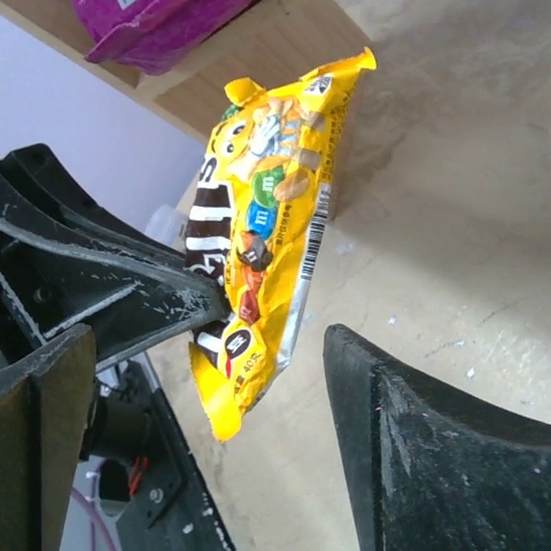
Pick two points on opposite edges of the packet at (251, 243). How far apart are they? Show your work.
True span: about 11.4 cm
Endpoints: (203, 408), (299, 81)
Span in pixels = sqrt((299 - 203)^2 + (408 - 81)^2) = 341 px
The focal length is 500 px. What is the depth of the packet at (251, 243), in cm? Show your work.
Distance from the camera = focal length * true span / span in pixels = 500 * 11.4 / 341 = 16.7 cm
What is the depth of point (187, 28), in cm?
23.4
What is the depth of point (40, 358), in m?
0.113
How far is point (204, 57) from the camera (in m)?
0.284
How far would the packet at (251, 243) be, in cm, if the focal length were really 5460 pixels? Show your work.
Distance from the camera = focal length * true span / span in pixels = 5460 * 11.4 / 341 = 182.5 cm
